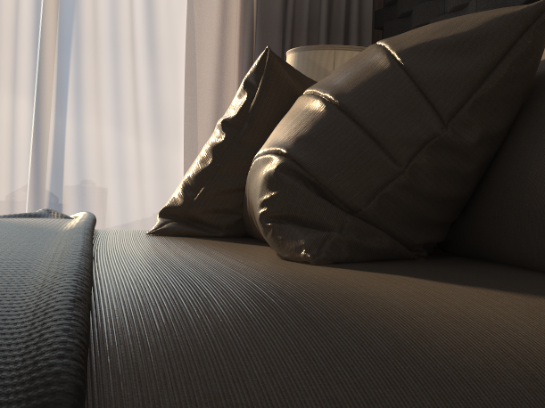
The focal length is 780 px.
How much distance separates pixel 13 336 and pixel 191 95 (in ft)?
10.9

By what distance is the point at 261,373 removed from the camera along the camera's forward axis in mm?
571

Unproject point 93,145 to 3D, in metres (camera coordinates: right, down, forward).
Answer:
(-0.81, -0.27, 3.66)

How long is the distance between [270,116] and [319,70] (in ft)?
3.97

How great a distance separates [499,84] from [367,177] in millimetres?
235

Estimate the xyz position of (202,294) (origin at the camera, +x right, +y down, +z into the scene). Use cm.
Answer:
(-6, 8, 76)

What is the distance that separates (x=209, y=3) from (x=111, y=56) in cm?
53

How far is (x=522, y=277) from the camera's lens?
98 cm

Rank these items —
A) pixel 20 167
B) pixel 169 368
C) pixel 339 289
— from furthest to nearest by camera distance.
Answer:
pixel 20 167 > pixel 339 289 > pixel 169 368

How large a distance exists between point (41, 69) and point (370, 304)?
311cm

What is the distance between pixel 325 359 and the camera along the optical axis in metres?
0.60

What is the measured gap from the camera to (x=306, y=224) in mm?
1125

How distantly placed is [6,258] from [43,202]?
2883 mm

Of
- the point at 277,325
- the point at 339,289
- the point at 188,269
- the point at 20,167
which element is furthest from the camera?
the point at 20,167

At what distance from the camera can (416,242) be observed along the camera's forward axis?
1184 millimetres

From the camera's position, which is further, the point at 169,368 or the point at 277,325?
the point at 277,325

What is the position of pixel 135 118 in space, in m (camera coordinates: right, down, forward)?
(-0.64, -0.40, 3.74)

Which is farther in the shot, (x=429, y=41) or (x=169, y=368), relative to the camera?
(x=429, y=41)

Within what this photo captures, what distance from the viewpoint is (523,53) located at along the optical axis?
1093mm

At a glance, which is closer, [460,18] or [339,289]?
[339,289]

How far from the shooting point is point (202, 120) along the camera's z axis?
384 cm

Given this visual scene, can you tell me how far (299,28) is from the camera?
3.99m

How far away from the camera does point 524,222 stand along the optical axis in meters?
1.07
